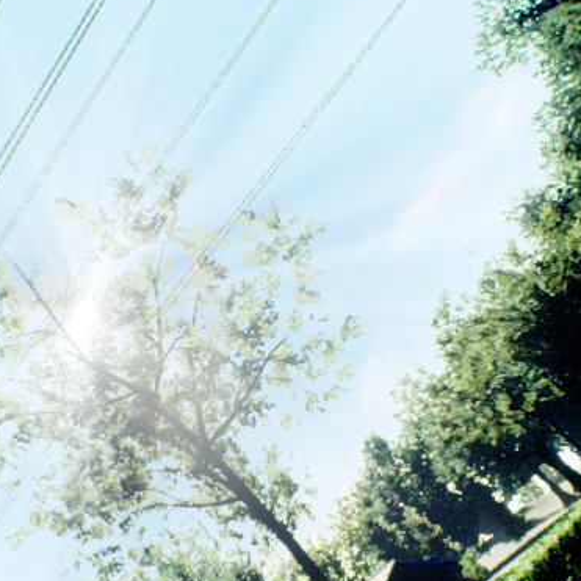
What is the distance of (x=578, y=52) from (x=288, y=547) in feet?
141

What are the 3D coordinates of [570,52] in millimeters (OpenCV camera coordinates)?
(20553, -17442, 44464)

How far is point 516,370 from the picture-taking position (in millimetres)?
52768

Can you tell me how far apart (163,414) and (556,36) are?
42.7m

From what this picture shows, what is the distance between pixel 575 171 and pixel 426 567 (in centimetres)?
4606

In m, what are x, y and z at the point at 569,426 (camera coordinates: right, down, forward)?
(42.38, 22.24, 83.50)

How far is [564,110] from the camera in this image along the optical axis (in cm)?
4512

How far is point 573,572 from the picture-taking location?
30779mm

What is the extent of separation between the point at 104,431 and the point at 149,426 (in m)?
1.83

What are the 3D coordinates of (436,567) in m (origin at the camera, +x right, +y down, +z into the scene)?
(10.14, 20.13, 35.60)

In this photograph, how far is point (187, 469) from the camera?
23224mm

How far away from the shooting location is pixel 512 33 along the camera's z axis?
4634cm

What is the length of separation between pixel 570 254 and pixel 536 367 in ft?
32.5

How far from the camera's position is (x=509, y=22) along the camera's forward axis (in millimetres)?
46670

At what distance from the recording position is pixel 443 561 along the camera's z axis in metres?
35.8

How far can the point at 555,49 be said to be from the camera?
148 feet

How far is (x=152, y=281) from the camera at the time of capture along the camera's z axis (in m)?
19.2
